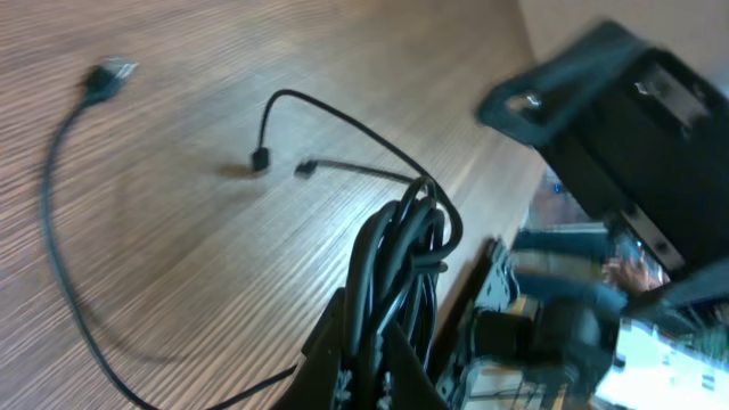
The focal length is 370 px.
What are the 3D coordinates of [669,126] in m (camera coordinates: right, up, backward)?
(0.133, 0.035, -0.160)

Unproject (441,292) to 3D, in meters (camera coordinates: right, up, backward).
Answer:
(0.093, -0.105, -0.449)

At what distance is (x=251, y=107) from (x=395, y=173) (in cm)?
17.3

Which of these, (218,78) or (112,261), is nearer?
(112,261)

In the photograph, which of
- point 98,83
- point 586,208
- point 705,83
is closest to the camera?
point 705,83

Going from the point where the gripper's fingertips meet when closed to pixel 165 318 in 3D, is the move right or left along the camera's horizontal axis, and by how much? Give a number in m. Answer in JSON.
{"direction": "left", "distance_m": 0.125}

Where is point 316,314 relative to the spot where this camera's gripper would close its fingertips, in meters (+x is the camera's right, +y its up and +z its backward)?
(-0.041, -0.059, -0.220)

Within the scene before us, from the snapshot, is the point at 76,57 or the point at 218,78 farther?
the point at 218,78

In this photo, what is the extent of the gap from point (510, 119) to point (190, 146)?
0.666 feet

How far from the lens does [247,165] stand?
0.913ft

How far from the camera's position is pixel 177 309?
238 mm

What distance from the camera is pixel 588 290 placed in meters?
0.379

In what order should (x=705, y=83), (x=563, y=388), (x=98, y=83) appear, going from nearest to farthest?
1. (x=705, y=83)
2. (x=98, y=83)
3. (x=563, y=388)

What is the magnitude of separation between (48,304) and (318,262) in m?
0.180

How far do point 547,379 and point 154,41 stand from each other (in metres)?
0.437

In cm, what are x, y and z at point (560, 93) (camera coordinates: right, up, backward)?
(9.2, 5.3, -17.2)

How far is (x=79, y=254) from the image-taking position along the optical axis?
0.667 ft

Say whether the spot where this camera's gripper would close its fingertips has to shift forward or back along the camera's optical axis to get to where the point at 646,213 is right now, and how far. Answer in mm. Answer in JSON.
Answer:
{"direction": "forward", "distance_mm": 77}

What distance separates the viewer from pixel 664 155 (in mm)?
163

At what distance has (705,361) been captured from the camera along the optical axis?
313mm

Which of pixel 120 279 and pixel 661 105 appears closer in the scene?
pixel 661 105

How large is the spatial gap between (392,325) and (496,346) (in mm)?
374

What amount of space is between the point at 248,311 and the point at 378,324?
21.4 centimetres

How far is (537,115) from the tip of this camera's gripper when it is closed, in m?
0.145

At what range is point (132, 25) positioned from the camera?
8.99 inches

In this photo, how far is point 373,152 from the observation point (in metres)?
0.376

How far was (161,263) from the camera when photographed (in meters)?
0.233
